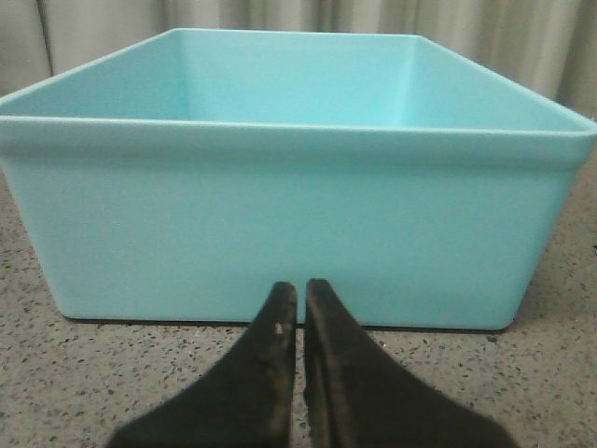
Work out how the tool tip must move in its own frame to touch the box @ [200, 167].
Left 3.8 cm; up 2.2 cm; forward 7.9 cm.
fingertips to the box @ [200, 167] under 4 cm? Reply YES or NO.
NO.
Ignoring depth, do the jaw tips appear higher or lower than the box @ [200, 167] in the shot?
Lower.
